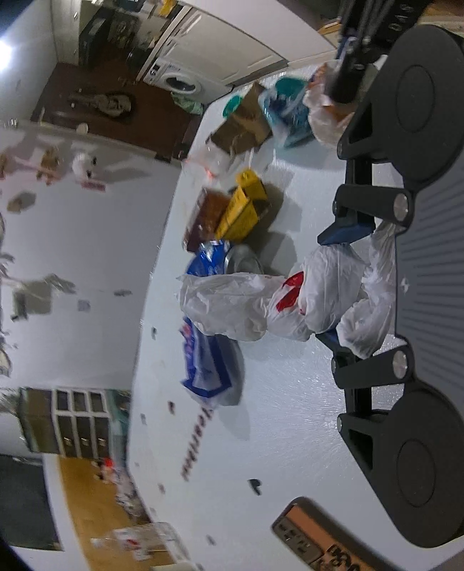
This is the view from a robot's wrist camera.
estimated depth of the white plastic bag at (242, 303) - 149 millimetres
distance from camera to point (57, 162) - 686 millimetres
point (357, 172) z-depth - 91 millimetres
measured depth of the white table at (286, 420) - 243 millimetres
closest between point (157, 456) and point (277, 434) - Point (277, 434)
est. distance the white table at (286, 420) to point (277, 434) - 24 millimetres
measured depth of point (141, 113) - 2323 millimetres
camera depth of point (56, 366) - 948 millimetres
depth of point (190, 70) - 1737 millimetres
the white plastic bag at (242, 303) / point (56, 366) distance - 1303 millimetres
